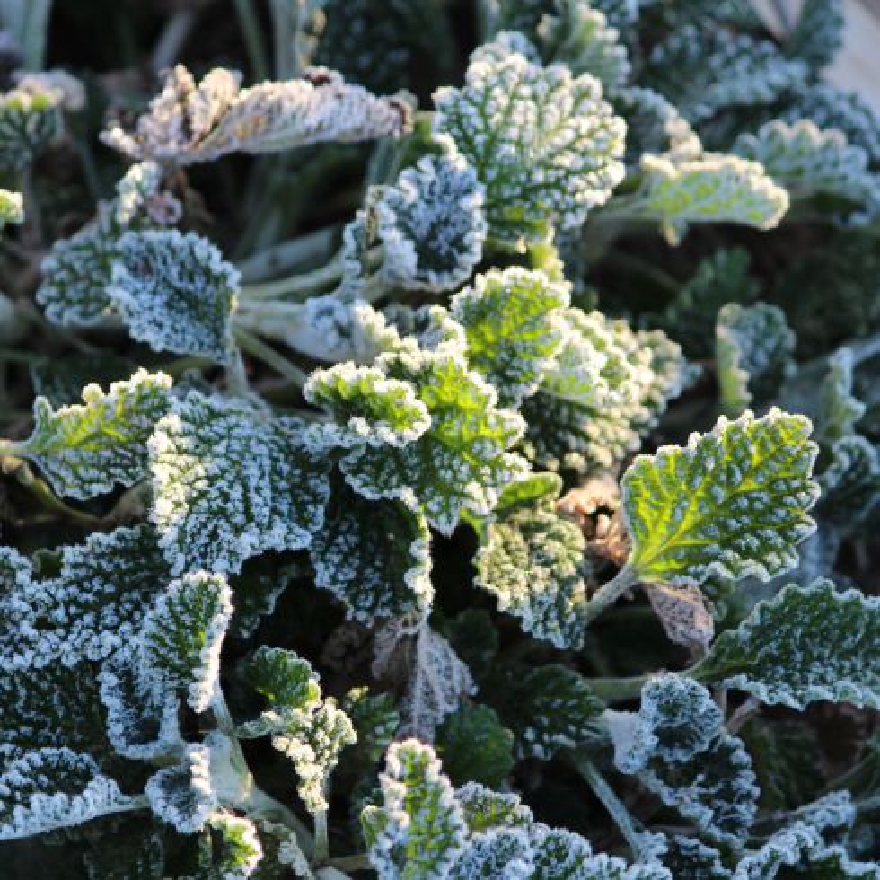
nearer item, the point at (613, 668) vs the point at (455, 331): point at (455, 331)
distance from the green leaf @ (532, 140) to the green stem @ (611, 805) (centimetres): 10.3
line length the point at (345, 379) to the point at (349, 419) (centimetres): 0.8
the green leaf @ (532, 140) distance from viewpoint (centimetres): 32.4
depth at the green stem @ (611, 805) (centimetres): 31.4
